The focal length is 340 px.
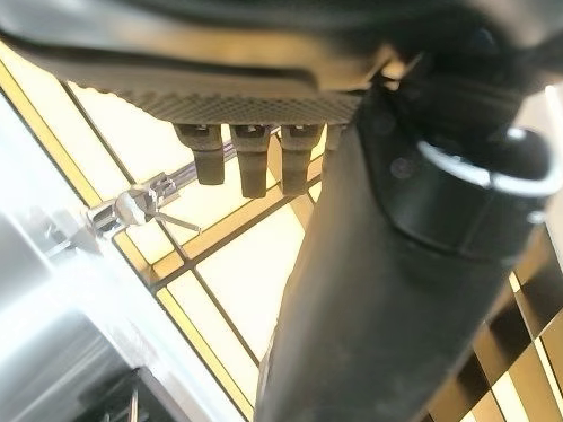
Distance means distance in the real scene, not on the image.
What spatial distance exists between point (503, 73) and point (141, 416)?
0.45 m

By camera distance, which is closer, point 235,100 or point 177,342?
point 235,100

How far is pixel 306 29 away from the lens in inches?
2.01

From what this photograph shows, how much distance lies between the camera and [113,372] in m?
0.39

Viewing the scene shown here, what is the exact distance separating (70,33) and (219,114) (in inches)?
1.35

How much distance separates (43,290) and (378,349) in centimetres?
40.5

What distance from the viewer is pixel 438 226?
0.168 feet

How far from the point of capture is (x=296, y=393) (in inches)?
3.04

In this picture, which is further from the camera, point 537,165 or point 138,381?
point 138,381

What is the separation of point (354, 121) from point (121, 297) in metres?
0.41

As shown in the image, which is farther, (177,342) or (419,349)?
(177,342)

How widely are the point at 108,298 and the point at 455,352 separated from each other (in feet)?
1.32

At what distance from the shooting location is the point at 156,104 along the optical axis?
0.08 m

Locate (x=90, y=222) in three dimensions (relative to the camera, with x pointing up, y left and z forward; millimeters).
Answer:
(-14, 214, 393)

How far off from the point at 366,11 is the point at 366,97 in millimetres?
16

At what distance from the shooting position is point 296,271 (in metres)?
0.07

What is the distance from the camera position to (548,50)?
0.170ft

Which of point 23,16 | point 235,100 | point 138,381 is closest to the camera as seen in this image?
point 23,16

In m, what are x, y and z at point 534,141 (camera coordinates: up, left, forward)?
(0.011, -0.041, 0.055)

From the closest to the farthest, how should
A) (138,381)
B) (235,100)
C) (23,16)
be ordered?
(23,16) < (235,100) < (138,381)

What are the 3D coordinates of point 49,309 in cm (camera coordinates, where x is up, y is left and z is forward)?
(-10.4, 24.4, 36.7)

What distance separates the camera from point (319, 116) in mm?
82

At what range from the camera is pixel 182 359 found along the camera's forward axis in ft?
1.49
